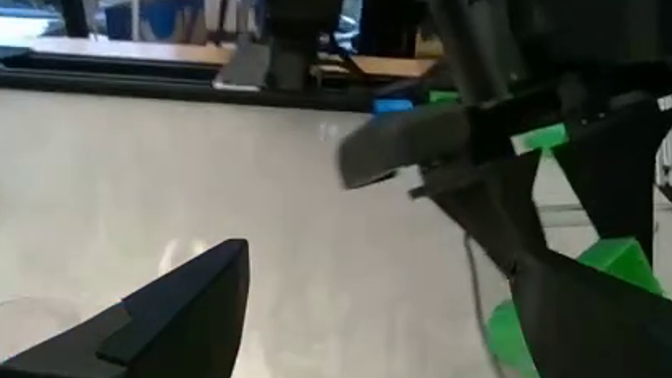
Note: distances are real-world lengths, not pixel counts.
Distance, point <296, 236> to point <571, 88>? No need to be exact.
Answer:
Roughly 235 mm
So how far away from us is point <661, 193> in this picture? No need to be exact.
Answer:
Roughly 488 mm
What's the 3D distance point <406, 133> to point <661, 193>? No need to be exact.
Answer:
Roughly 415 mm
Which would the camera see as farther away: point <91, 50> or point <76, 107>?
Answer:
Point <91, 50>
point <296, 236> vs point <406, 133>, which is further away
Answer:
Point <296, 236>
